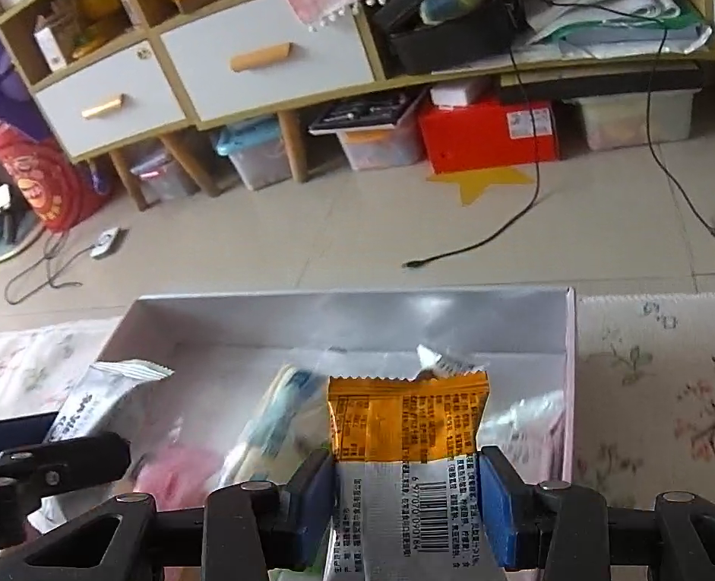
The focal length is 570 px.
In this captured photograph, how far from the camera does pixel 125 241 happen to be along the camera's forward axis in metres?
1.23

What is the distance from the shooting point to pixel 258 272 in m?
0.97

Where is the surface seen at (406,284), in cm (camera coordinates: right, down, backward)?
(7.2, -1.0, -83.0)

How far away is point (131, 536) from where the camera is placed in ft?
0.24

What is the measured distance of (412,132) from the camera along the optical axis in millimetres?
995

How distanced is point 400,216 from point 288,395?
0.71 m

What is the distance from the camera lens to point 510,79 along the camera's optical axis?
2.730ft

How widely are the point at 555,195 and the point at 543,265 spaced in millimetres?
156

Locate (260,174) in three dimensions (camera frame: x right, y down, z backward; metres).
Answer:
(-0.204, -0.241, -1.154)

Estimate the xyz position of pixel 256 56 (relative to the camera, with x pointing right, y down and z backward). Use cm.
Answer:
(-17.7, -39.8, -90.3)

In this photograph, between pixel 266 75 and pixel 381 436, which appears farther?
pixel 266 75

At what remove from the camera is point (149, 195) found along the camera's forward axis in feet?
4.24

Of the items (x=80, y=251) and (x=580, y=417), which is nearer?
(x=580, y=417)

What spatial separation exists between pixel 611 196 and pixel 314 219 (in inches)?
20.28

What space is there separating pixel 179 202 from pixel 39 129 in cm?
42.6

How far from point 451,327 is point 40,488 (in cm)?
19.5

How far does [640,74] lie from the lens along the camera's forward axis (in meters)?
0.76

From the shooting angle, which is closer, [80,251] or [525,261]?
[525,261]

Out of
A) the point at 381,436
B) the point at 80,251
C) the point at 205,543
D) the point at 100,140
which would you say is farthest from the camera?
the point at 80,251

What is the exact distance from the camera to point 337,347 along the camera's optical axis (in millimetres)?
304

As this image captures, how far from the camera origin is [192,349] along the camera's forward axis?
338 mm

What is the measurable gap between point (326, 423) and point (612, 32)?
745 millimetres

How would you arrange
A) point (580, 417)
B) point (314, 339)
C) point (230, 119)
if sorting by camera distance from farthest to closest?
1. point (230, 119)
2. point (314, 339)
3. point (580, 417)
